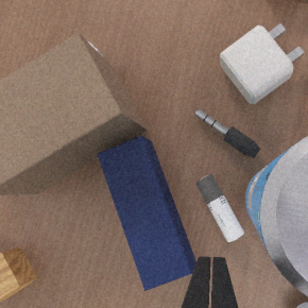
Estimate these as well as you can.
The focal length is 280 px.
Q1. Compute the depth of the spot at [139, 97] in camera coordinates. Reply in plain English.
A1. Roughly 0.234 metres from the viewpoint.

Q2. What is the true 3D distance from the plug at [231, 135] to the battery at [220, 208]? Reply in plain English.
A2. It comes to 0.054 metres.

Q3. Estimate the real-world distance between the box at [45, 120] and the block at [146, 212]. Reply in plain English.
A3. About 0.087 metres.

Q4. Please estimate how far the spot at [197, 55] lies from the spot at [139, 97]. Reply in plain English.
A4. Straight line: 0.058 metres.

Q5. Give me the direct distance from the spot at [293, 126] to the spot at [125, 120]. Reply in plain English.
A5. That's roughly 0.123 metres.

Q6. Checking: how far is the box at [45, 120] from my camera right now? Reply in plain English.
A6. It's 0.195 metres away.

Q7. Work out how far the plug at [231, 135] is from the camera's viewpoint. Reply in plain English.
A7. It's 0.195 metres away.

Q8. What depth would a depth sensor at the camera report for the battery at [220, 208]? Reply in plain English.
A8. About 0.189 metres.

